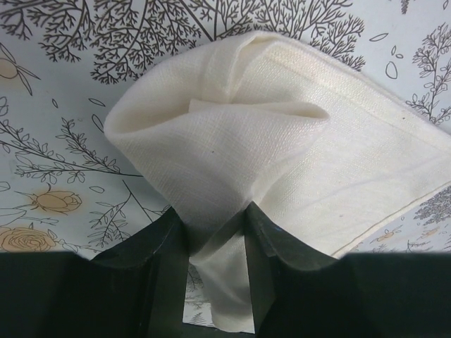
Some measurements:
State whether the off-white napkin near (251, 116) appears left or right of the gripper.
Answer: right
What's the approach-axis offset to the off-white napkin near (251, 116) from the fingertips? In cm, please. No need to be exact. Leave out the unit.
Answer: 1
